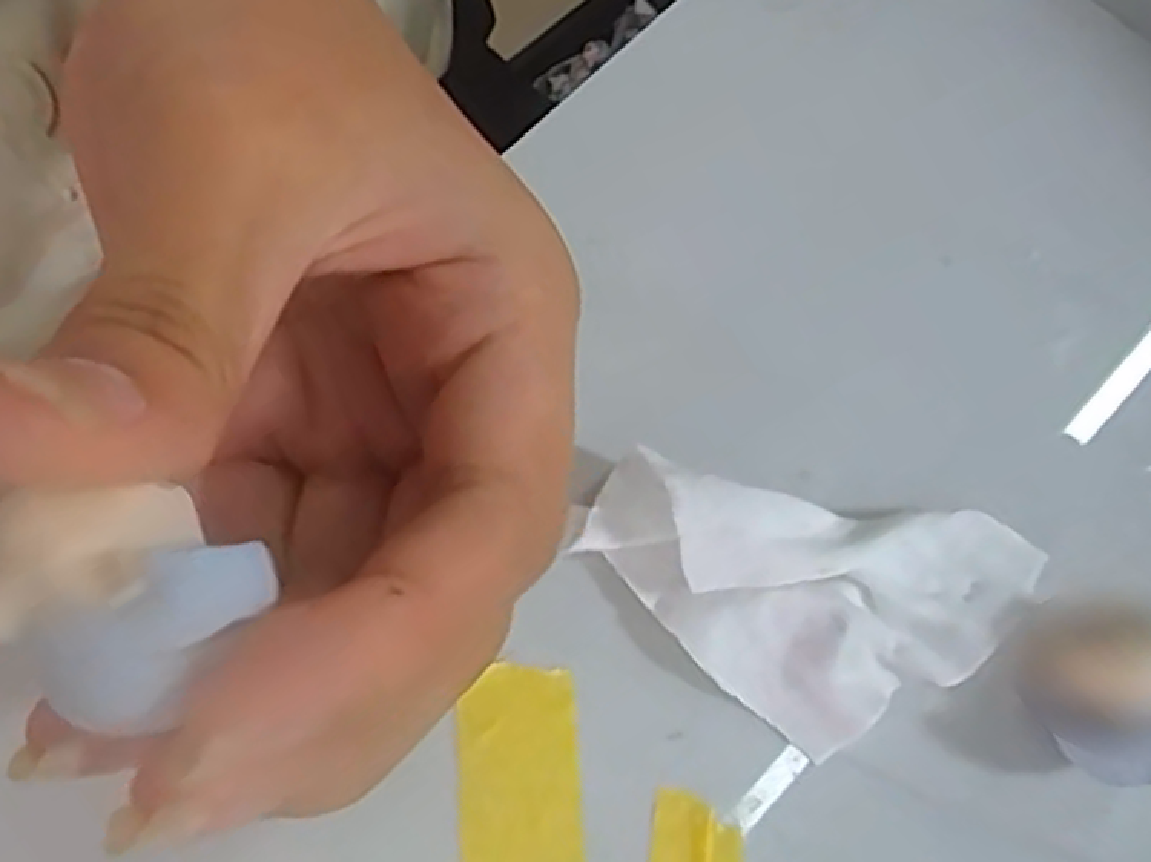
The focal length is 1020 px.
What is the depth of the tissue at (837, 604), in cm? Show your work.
Opposite edges: (638, 446), (942, 686)
Physical size ≈ 6.2 cm
Apparent size = sqrt((942 - 638)^2 + (686 - 446)^2) = 387 px
Depth = focal length * physical size / apparent size = 1020 * 6.2 / 387 = 16.3 cm
